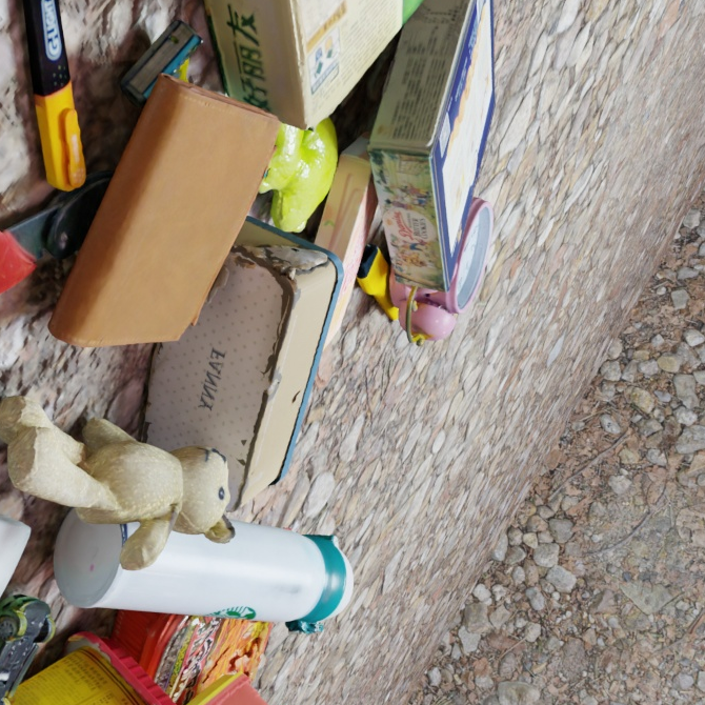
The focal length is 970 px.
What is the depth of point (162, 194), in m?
0.461
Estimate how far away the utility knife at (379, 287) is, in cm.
86.0
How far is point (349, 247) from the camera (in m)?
0.681
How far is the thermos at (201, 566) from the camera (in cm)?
63.6
